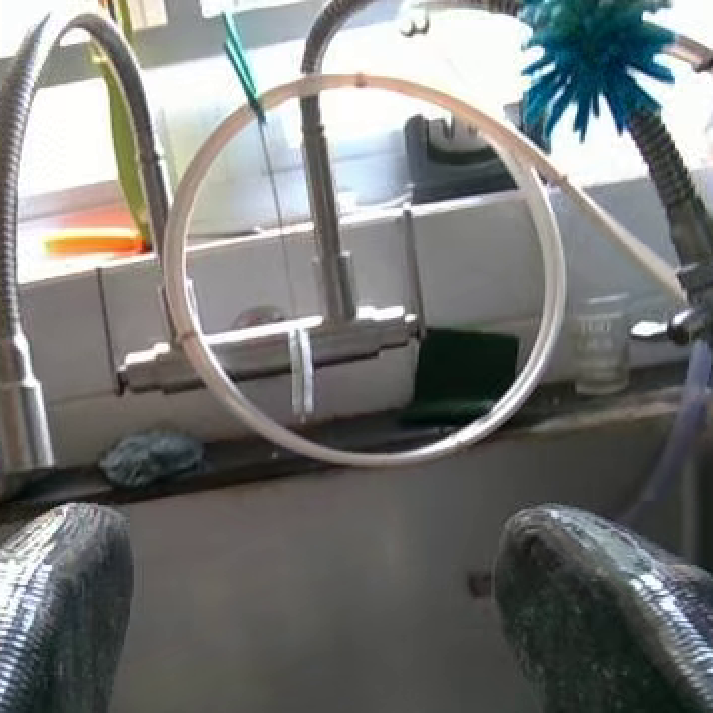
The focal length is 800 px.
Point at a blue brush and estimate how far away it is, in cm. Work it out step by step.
Position in the image: (599, 43)
Edges: (533, 63), (657, 63)
Span in pixels = 657 - 533 = 124 px
Real span ≈ 4.8 cm
Distance from the camera = focal length · real span / span in pixels = 800 · 4.8 / 124 = 31.0 cm
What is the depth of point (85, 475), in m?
0.523
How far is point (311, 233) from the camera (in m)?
0.499
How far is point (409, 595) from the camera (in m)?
0.519
